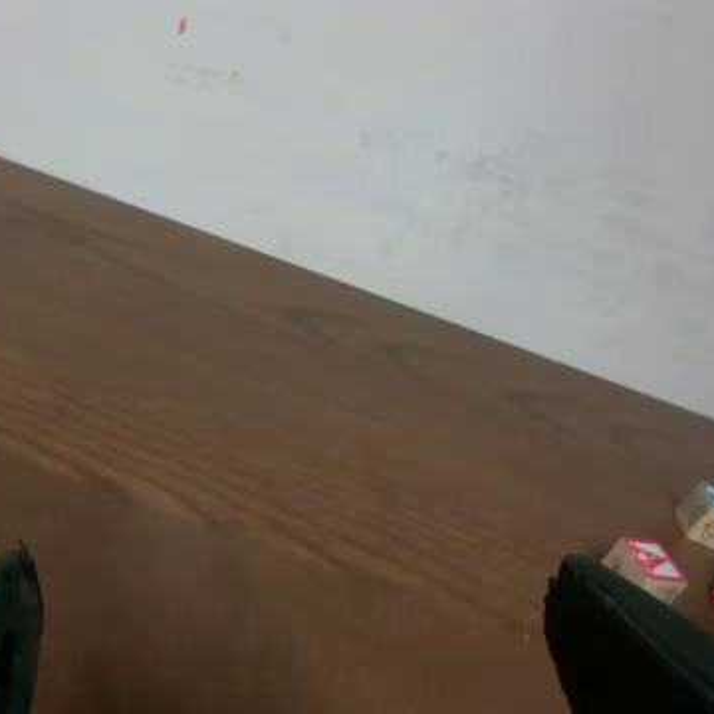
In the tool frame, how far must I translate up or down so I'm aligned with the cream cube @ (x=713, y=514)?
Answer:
211 millimeters down
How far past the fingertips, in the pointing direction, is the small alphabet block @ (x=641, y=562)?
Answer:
198 millimeters
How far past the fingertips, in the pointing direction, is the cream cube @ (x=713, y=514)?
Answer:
269 millimeters
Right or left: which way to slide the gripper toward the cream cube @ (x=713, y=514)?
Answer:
right
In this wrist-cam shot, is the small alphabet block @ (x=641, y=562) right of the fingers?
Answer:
yes
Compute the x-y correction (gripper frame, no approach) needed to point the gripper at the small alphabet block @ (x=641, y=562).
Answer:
191 millimeters right; 184 millimeters down
